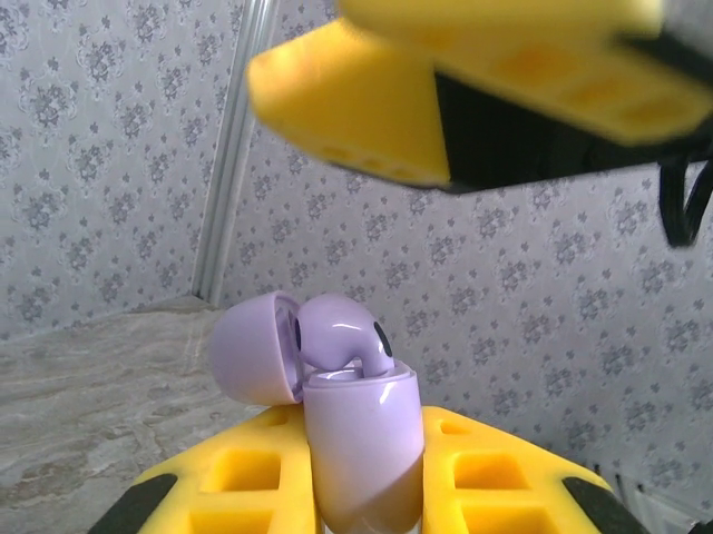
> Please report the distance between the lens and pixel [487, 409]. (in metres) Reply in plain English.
Pixel [487, 409] sits 0.702 m from the camera.
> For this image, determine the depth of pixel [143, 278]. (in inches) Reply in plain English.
The distance between the lens and pixel [143, 278] is 29.0 in.
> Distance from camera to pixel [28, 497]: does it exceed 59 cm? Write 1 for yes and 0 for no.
0
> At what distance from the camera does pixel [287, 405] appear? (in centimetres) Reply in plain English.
The distance between the lens and pixel [287, 405] is 8.4 cm.
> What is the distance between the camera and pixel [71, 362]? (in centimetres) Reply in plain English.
Relative to the camera, pixel [71, 362] sits at a depth of 54.0 cm.
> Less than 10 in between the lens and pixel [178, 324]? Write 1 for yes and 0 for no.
0
